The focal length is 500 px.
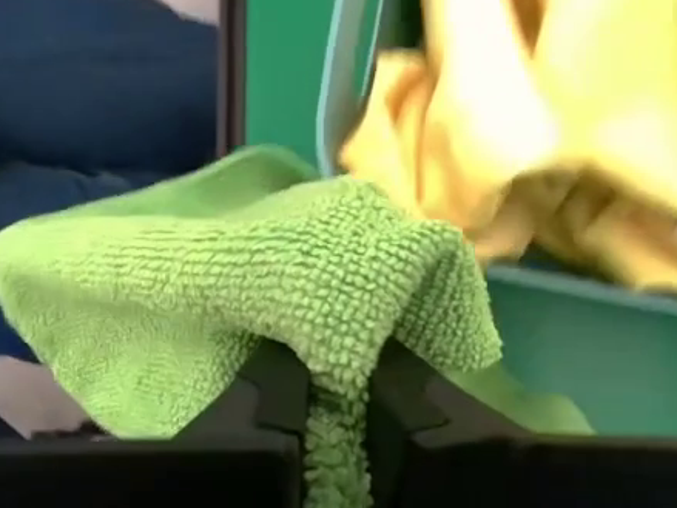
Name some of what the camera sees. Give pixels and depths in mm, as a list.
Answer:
- green cloth [245, 306]: 84 mm

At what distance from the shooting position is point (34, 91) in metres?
0.429

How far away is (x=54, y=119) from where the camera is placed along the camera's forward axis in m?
0.432

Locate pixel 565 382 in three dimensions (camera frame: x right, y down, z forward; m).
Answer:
(0.107, 0.061, 0.252)

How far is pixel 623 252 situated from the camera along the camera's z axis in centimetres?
20.4

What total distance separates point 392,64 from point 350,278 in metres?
0.132

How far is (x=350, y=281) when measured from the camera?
0.263ft

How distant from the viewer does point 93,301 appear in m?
0.107

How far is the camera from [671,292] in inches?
7.94

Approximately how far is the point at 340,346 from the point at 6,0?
534 mm

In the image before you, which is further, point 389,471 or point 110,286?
point 110,286

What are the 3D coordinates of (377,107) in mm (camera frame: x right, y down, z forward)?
(13, -53, 181)

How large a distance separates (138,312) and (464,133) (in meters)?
0.127

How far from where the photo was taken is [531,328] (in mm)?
254

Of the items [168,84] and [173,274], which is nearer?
[173,274]

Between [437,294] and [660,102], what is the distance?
0.138m

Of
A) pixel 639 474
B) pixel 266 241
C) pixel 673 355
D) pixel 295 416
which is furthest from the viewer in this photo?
pixel 673 355

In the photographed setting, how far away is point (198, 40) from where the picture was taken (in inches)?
17.39
